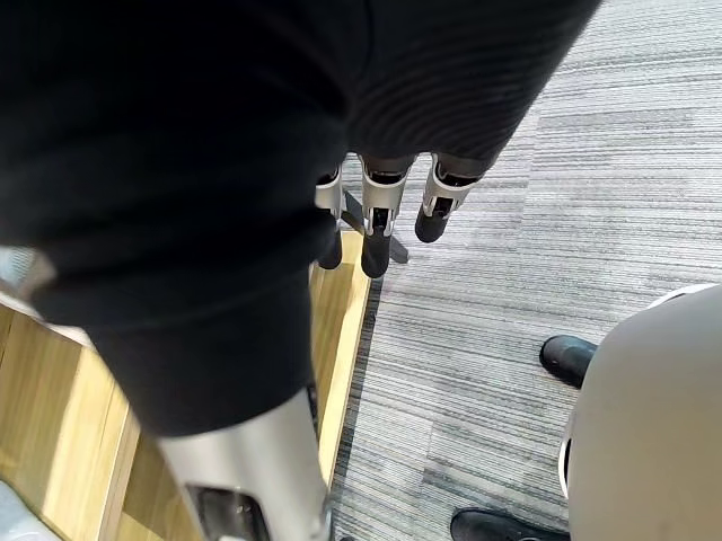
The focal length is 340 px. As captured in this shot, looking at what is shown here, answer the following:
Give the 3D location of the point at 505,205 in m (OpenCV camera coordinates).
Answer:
(0.258, -0.130, 0.568)

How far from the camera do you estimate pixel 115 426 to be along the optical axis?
9.68 inches

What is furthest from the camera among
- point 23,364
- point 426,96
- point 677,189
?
point 677,189

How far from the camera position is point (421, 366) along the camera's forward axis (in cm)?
58.5

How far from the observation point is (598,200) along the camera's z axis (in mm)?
510

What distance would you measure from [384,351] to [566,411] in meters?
0.29

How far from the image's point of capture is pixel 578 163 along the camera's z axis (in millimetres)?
531

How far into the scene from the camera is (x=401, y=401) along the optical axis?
0.59m

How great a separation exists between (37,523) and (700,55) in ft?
3.14

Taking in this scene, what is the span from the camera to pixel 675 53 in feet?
1.63

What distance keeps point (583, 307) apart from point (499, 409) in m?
0.20

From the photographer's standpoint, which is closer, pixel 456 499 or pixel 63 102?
pixel 63 102

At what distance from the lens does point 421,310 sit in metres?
0.60

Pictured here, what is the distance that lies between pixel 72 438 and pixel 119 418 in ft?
0.20

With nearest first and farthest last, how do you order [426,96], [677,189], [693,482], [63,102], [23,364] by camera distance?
[63,102] < [426,96] < [693,482] < [23,364] < [677,189]

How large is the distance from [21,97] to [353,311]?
0.53 metres

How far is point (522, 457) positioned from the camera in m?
0.50

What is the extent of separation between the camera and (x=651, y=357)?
15.9cm

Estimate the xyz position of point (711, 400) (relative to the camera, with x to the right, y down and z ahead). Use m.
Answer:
(0.138, 0.045, 0.126)

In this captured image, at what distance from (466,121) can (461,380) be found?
21.36 inches

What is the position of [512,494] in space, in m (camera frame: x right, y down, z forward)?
(0.235, 0.308, 0.494)

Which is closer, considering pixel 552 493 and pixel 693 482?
pixel 693 482

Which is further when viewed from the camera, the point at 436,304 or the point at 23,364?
the point at 436,304
